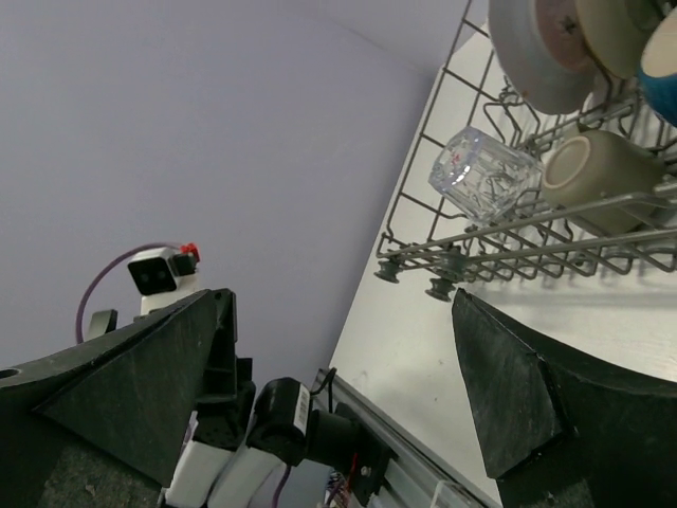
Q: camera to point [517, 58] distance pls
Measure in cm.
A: Its depth is about 34.2 centimeters.
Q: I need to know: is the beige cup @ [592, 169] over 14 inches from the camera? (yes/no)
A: no
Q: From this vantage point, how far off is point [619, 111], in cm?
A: About 34.5 centimeters.
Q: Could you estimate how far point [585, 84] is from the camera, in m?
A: Point [585, 84] sits about 0.354 meters away.
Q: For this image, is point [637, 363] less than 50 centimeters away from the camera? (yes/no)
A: yes
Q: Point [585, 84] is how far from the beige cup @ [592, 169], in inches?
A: 5.5 inches or so.
